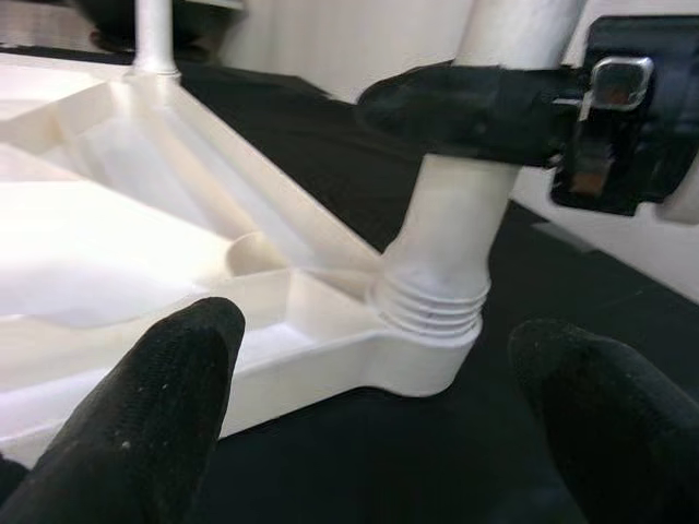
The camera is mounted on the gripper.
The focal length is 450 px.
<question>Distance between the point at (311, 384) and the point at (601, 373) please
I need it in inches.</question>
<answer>about 5.3 inches</answer>
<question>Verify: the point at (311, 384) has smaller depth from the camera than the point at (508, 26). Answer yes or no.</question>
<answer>no</answer>
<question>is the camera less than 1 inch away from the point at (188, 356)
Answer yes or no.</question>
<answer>no</answer>
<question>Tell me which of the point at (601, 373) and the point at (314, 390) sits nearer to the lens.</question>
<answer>the point at (601, 373)</answer>
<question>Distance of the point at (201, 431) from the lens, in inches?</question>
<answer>about 2.8 inches</answer>
